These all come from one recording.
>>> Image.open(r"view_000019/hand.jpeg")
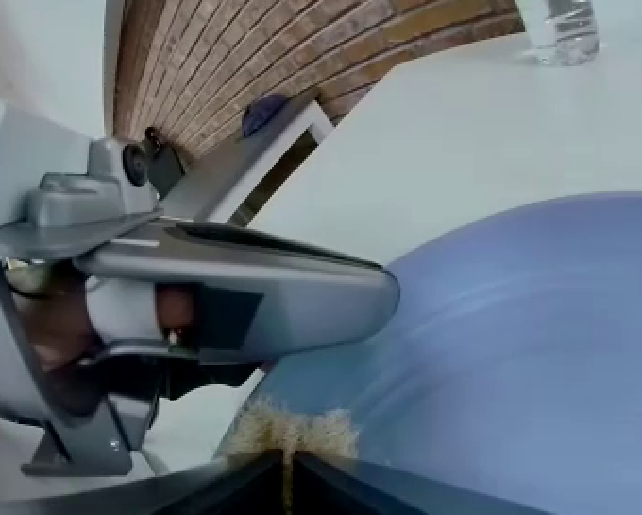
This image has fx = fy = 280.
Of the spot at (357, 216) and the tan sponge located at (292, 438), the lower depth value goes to the tan sponge located at (292, 438).
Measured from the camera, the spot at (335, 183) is 27.8 cm away.
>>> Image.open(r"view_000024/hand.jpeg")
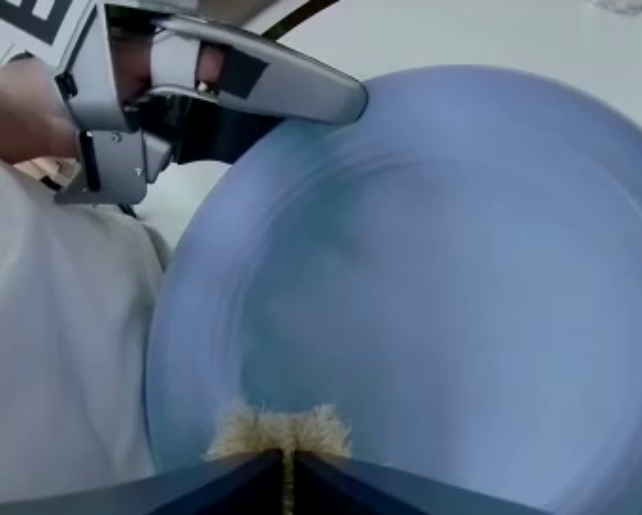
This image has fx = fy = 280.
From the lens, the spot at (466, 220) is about 13.3 cm away.
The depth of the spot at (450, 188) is 14.0 cm.
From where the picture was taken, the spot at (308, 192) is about 16.6 cm away.
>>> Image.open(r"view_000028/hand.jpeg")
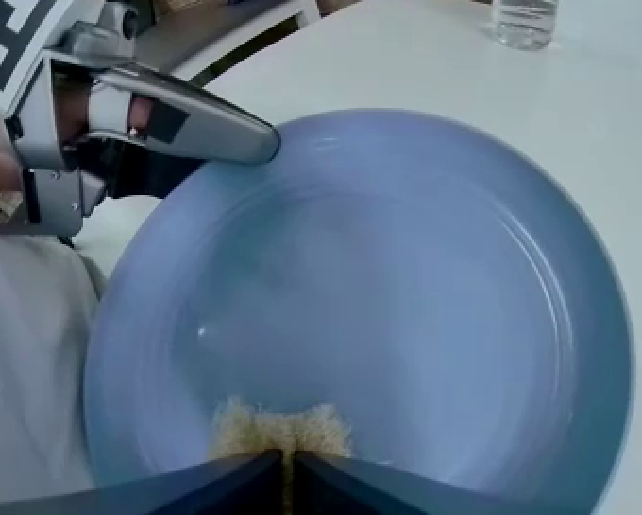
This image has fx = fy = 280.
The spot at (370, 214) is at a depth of 16.3 cm.
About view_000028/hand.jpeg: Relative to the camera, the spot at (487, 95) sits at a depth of 20.6 cm.
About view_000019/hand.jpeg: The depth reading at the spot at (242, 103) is 103.5 cm.
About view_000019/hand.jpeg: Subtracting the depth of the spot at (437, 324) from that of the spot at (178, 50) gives 81.4 cm.
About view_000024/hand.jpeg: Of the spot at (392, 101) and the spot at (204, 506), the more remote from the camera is the spot at (392, 101).
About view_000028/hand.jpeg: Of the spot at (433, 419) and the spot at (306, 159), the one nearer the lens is the spot at (433, 419).
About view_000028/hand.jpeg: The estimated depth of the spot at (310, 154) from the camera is 17.4 cm.
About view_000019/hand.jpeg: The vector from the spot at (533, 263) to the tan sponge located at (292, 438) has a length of 11.0 cm.
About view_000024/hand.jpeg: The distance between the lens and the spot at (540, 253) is 11.3 cm.
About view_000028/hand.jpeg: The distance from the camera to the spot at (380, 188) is 16.2 cm.
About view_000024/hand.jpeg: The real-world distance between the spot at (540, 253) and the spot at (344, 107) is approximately 11.6 cm.
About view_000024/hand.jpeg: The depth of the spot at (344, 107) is 14.4 cm.
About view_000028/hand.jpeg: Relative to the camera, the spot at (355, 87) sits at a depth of 24.8 cm.
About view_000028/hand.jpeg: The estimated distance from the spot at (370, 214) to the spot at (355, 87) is 15.5 cm.
